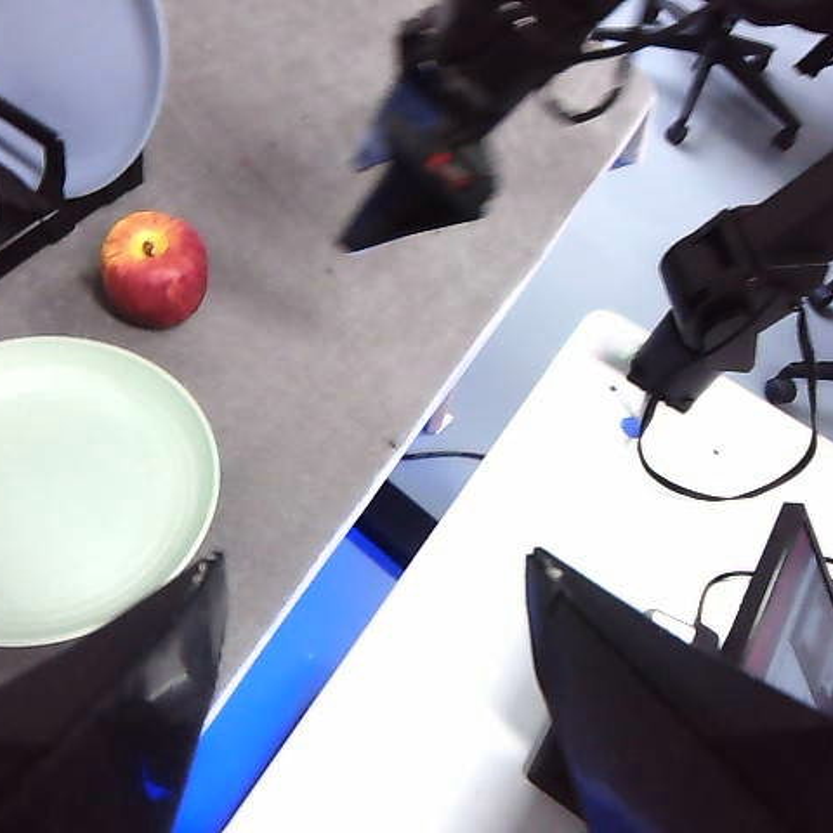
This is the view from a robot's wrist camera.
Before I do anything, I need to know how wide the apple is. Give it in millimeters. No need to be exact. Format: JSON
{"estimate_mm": 68}

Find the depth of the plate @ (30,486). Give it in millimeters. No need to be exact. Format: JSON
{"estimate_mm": 477}

